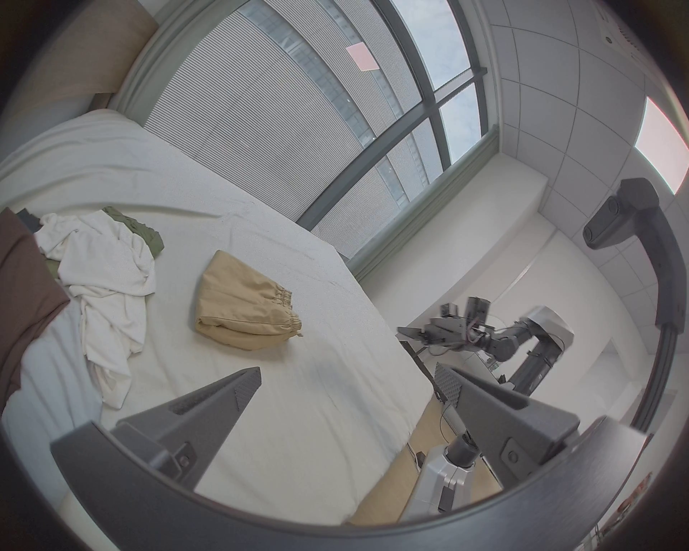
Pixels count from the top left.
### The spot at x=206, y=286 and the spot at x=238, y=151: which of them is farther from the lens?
spot at x=238, y=151

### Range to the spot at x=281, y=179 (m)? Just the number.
1.24

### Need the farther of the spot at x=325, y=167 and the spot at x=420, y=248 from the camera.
spot at x=420, y=248

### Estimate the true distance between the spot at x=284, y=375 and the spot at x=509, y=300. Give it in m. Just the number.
2.86

